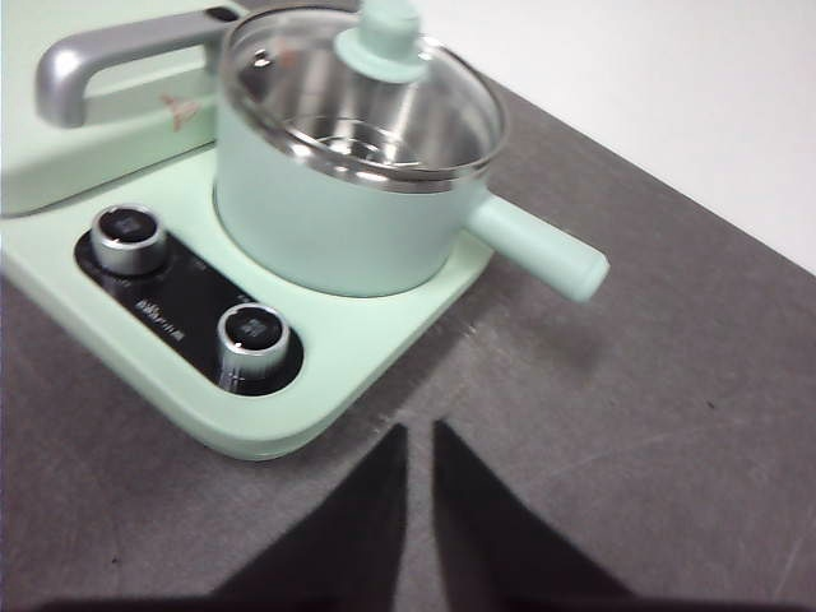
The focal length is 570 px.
> Tell me the along-axis distance from the gripper's tips to the silver handle.
(A) 20.4 centimetres
(B) 37.1 centimetres
(C) 11.2 centimetres
A
> tell me up or down in the wrist image to point at the silver handle
(A) down
(B) up
B
> What's the lateral misalignment of the silver handle relative to the jaws?
(A) left 16.9 centimetres
(B) right 16.9 centimetres
A
